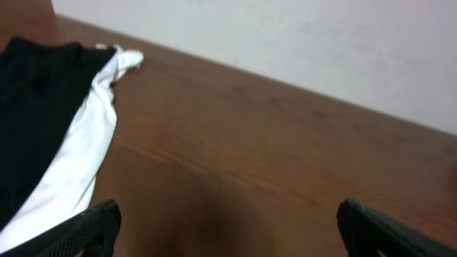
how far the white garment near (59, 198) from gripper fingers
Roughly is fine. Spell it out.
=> eleven inches
